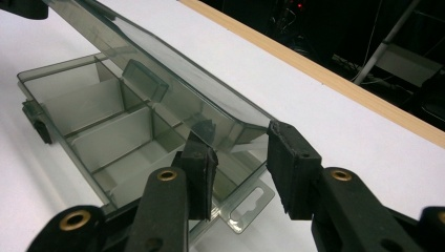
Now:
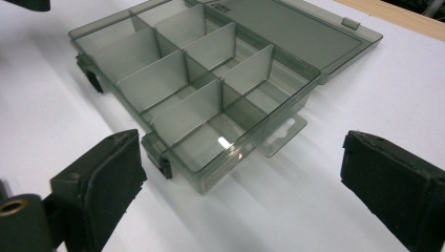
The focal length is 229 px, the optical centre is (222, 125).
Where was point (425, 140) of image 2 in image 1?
hidden
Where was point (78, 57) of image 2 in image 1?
[25, 103]
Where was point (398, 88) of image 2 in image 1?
[349, 153]
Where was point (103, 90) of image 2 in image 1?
[51, 141]
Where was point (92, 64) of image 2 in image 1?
[43, 113]
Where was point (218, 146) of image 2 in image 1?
hidden
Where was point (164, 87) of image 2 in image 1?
[126, 143]
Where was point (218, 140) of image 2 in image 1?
hidden
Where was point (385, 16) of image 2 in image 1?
[332, 83]
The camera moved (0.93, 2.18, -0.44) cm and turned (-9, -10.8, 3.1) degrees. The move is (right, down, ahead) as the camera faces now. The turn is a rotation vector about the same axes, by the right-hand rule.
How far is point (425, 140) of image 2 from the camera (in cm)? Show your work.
Match in image 1: hidden, so can't triangulate
Estimated depth ≈ 18.9 cm
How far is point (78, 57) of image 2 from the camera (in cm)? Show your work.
Match in image 1: (25, 103)
Lens distortion: small
Corrected for the turn = (25, 103) rotated by (9, 10.8, -3.1) degrees = (85, 80)
Disparity in y = 80 - 57 = 23 px
Pixels from centre = 80 - 125 = -45 px
Depth = (focal length · move down - pixels from centre · move ahead) / disparity = (229 · 2.18 - (-45) · (-0.44)) / 23 = (499.22 - 19.8) / 23 = 479.42 / 23 = 20.8 cm
